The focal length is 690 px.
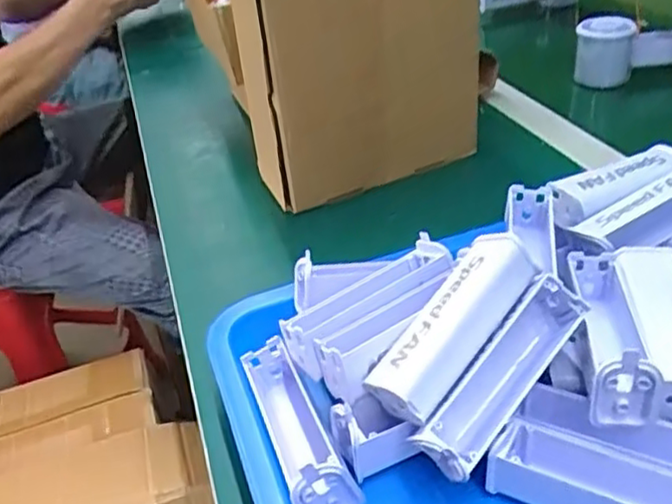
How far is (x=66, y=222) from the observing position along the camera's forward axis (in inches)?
41.50

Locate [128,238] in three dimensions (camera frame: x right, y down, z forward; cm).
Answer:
(-31.1, -2.0, 102.9)

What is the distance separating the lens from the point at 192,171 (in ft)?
2.22

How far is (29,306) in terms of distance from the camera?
45.41 inches

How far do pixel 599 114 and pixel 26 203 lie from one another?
83.3cm

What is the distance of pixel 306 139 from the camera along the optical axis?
1.758ft

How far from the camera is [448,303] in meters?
0.34

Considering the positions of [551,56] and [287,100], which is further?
[551,56]

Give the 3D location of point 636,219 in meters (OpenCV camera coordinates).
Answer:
(0.182, -0.020, 0.423)

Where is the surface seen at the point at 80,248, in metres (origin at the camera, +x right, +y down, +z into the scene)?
(-0.381, -0.006, 1.024)

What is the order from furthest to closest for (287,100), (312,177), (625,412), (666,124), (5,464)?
(5,464), (666,124), (312,177), (287,100), (625,412)

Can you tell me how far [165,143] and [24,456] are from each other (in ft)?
1.54

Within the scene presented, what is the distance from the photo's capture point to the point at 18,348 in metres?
1.17

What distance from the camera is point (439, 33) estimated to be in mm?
578

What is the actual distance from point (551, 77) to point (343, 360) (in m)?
0.94

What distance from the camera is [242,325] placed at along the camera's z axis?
40.6 cm

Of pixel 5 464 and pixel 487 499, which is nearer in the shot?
pixel 487 499

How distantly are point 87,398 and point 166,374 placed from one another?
0.54m

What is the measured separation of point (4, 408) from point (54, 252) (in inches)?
9.20

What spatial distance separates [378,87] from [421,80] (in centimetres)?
4.4

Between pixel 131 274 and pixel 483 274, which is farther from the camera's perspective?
pixel 131 274

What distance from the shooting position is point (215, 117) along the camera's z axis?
30.40 inches

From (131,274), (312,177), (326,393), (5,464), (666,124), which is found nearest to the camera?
(326,393)
